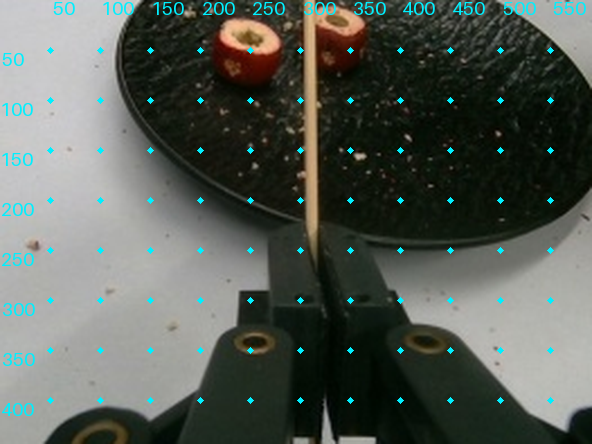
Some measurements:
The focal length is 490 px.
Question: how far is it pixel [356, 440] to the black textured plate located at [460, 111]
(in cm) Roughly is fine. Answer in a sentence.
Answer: The distance is about 16 centimetres.

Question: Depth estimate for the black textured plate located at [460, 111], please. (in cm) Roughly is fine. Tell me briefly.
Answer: 23 centimetres or so.

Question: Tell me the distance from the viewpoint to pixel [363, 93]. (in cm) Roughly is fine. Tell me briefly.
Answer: Roughly 23 centimetres.

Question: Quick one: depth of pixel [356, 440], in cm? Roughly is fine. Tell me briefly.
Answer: Looks like 13 centimetres.

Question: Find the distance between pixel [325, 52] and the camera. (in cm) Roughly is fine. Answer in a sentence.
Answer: The depth is 23 centimetres.

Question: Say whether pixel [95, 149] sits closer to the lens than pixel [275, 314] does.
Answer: no

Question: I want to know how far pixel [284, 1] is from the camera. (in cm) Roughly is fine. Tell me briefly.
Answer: Estimated at 26 centimetres.

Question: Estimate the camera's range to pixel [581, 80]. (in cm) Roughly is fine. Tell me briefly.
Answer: Looks like 23 centimetres.

